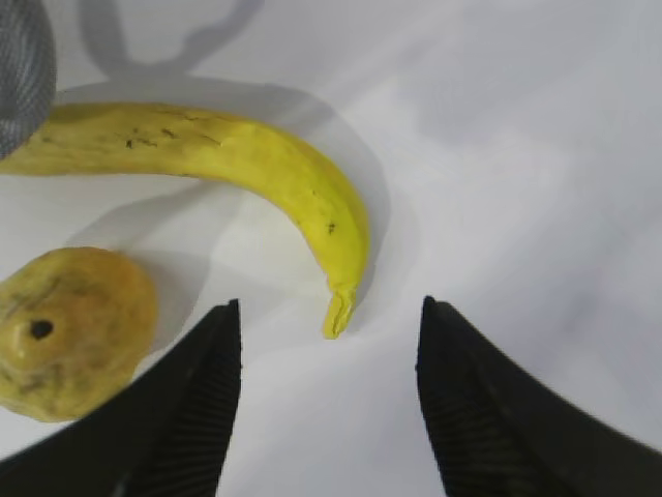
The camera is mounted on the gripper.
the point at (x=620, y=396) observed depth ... 268 millimetres
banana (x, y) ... (x=239, y=159)
